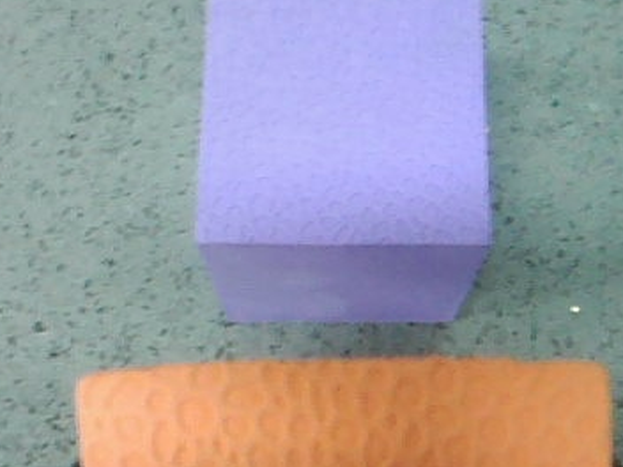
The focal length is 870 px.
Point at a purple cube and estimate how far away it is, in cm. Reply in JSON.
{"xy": [346, 161], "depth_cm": 17.9}
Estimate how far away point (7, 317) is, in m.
0.229
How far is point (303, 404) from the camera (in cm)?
9.2
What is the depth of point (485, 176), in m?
0.178
